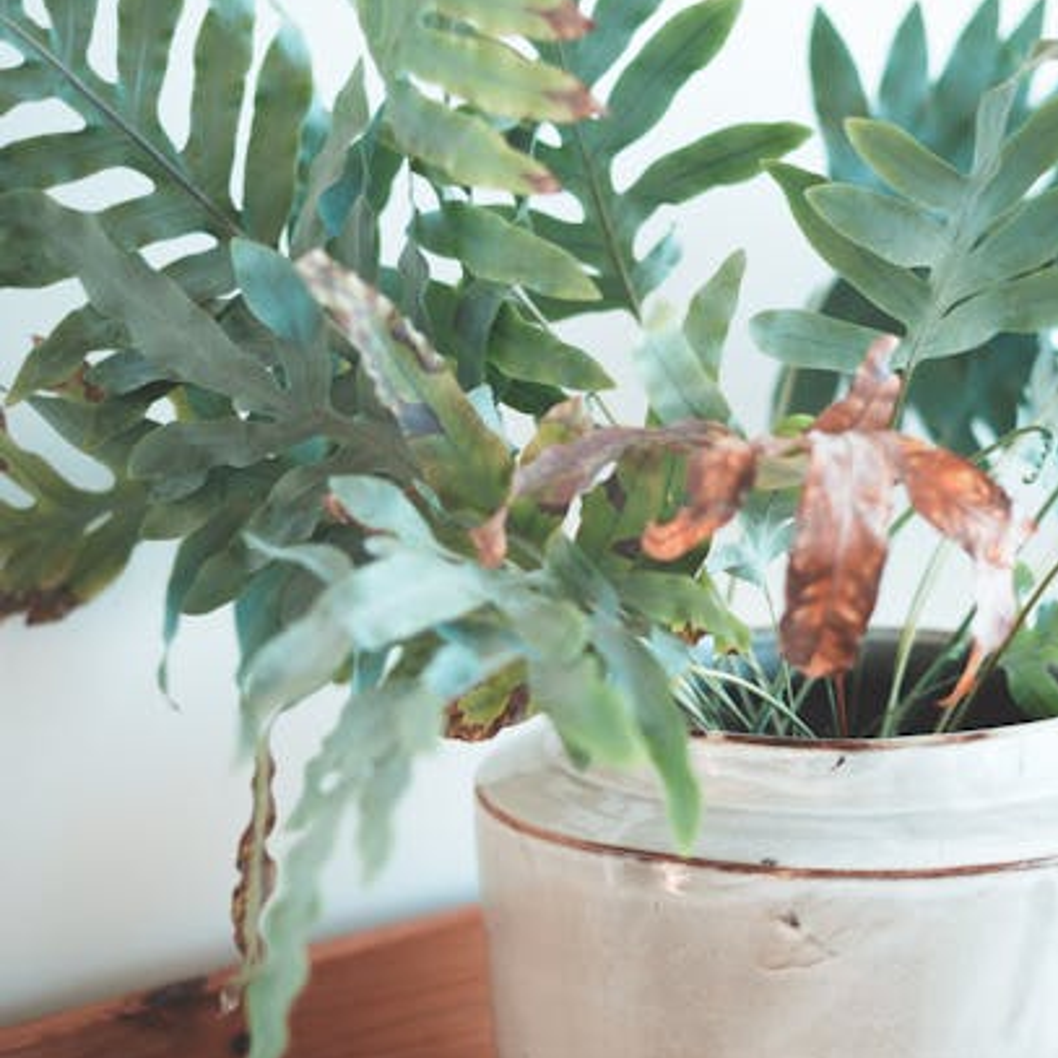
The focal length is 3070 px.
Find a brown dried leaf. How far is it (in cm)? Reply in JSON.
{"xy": [835, 552], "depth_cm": 70.8}
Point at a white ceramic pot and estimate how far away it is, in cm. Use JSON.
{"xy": [853, 1038], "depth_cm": 80.0}
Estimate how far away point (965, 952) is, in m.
0.797
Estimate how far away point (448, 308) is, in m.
0.878
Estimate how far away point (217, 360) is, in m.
0.832
